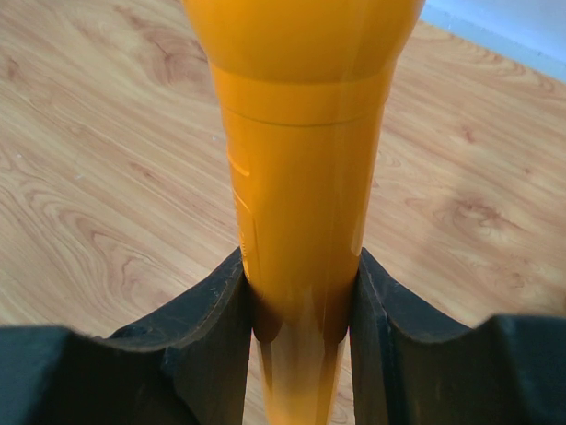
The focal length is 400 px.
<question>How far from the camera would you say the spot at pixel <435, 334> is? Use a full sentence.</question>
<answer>Relative to the camera, the spot at pixel <435, 334> sits at a depth of 67 mm.</answer>
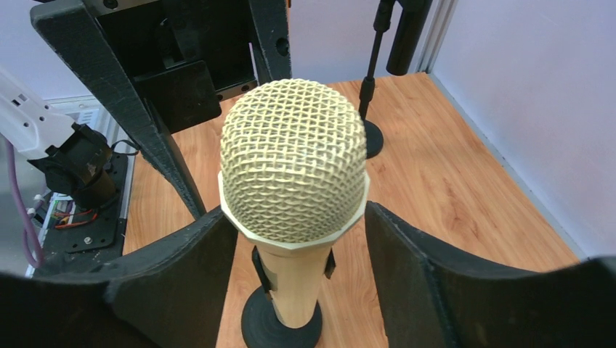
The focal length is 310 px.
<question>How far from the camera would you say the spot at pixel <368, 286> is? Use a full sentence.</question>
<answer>Relative to the camera, the spot at pixel <368, 286> sits at a depth of 459 mm.</answer>
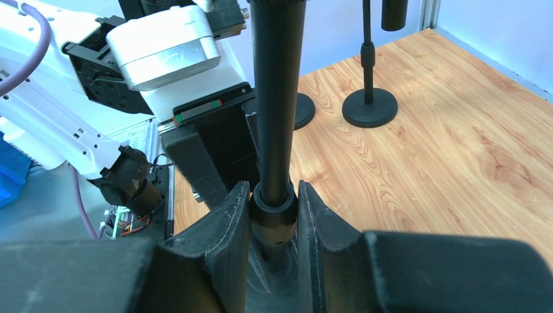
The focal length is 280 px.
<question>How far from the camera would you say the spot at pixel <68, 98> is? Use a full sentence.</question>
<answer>Relative to the camera, the spot at pixel <68, 98> sits at a depth of 682 mm.</answer>
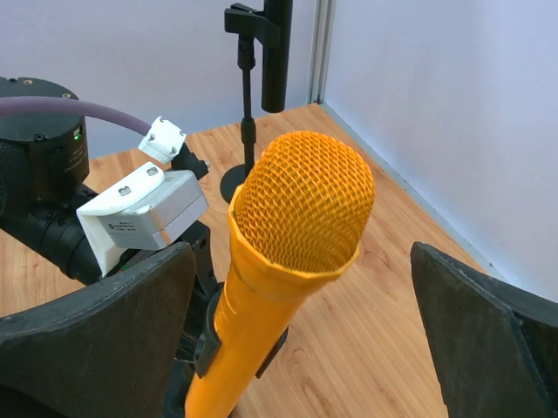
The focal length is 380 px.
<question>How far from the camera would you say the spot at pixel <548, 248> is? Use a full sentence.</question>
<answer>Relative to the camera, the spot at pixel <548, 248> sits at a depth of 500 mm.</answer>
